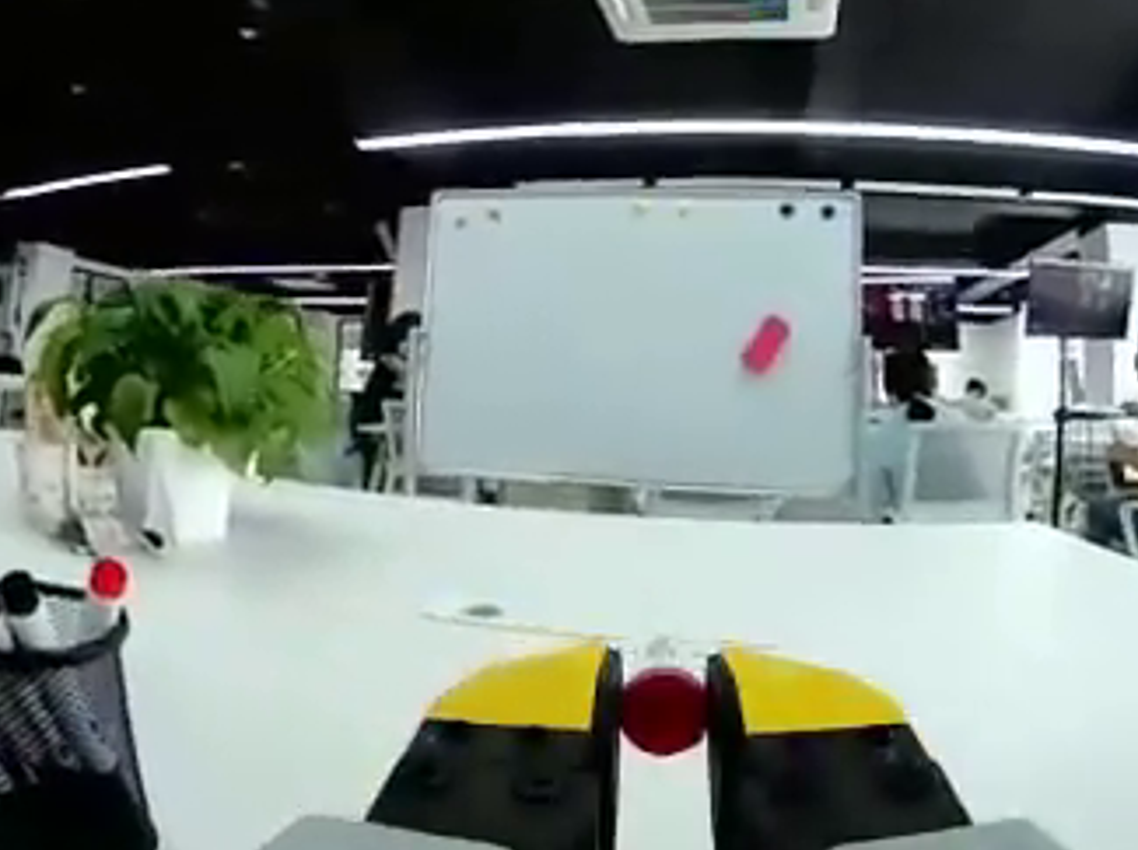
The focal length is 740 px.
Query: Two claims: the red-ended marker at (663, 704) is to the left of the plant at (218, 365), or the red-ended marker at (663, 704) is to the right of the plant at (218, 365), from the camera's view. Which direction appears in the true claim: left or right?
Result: right
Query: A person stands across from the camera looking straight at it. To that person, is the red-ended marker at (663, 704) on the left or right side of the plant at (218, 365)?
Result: left
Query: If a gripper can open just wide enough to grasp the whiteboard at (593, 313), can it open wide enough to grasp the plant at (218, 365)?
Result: yes
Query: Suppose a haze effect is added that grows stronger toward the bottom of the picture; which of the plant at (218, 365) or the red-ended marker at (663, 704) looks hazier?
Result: the red-ended marker
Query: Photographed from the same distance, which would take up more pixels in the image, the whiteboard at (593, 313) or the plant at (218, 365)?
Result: the whiteboard
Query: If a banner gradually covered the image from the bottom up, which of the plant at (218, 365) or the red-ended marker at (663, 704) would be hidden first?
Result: the red-ended marker
